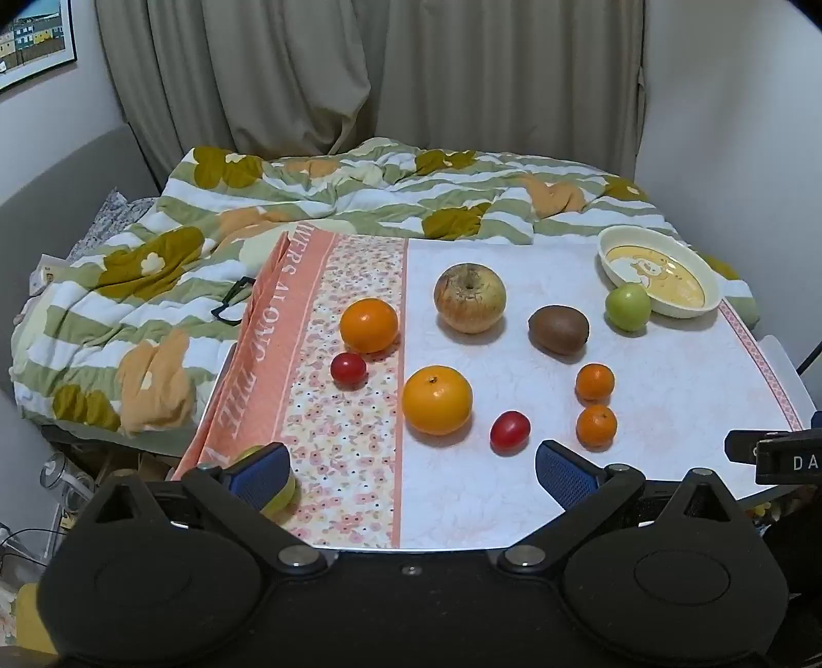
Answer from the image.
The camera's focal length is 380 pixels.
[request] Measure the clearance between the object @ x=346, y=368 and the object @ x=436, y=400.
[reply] 6 centimeters
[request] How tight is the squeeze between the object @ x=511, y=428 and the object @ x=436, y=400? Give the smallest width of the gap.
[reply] 2 centimeters
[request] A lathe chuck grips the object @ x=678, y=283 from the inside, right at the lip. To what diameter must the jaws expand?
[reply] 19 centimeters
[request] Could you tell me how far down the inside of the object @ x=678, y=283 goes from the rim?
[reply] 3 centimeters
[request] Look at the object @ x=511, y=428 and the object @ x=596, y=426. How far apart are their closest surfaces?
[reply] 4 centimeters
